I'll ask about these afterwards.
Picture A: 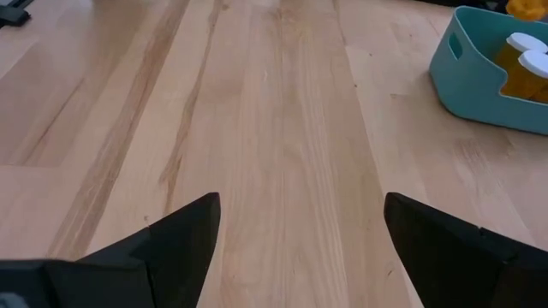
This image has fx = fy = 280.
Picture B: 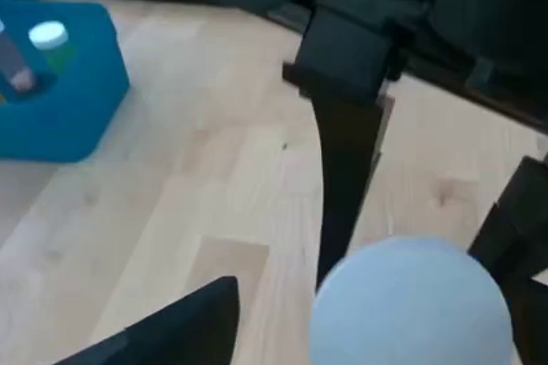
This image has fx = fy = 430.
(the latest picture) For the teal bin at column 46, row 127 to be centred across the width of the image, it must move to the right.
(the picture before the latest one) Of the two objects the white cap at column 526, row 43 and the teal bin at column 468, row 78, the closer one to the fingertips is the teal bin.
